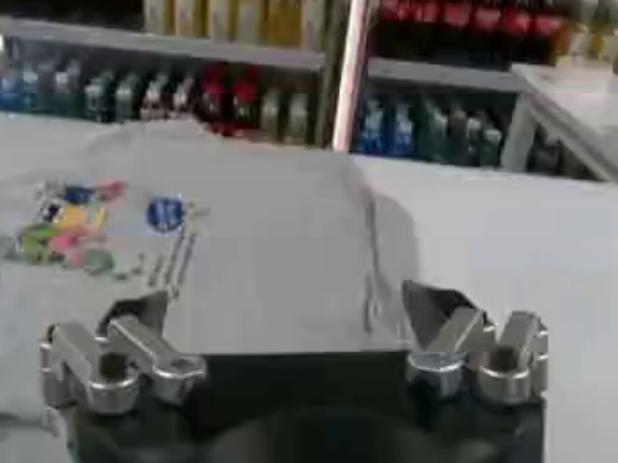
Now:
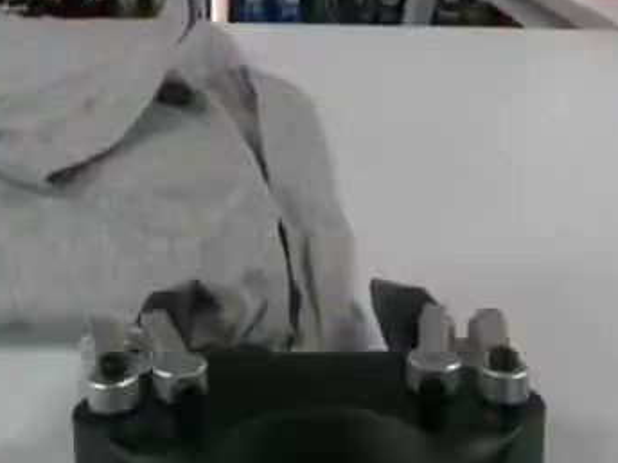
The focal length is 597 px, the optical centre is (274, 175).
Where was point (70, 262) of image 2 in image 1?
[266, 288]
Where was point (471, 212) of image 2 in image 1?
[504, 298]
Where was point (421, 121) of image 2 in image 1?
[483, 239]
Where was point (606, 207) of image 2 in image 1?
[599, 309]
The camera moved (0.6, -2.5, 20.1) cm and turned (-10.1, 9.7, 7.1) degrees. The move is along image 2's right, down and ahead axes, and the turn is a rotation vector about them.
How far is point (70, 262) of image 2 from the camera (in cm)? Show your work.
Same point in image 1: (266, 288)
Lens distortion: small
With the camera's turn undone = (266, 288) rotated by (10.1, -9.7, -7.1) degrees = (172, 189)
Parallax in x = 172 - 70 = 102 px
Pixels from centre = 172 - 274 = -102 px
Depth = (focal length * move right - pixels from centre * move ahead) / parallax = (597 * 0.6 - (-102) * 20.1) / 102 = (358.2 - (-2050.2)) / 102 = 2408.4 / 102 = 23.6 cm
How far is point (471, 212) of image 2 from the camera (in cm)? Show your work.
Same point in image 1: (504, 298)
Lens distortion: small
With the camera's turn undone = (504, 298) rotated by (10.1, -9.7, -7.1) degrees = (397, 166)
Parallax in x = 397 - 471 = -74 px
Pixels from centre = 397 - 274 = 123 px
Depth = (focal length * move right - pixels from centre * move ahead) / parallax = (597 * 0.6 - 123 * 20.1) / (-74) = (358.2 - 2472.3) / (-74) = -2114.1 / (-74) = 28.6 cm
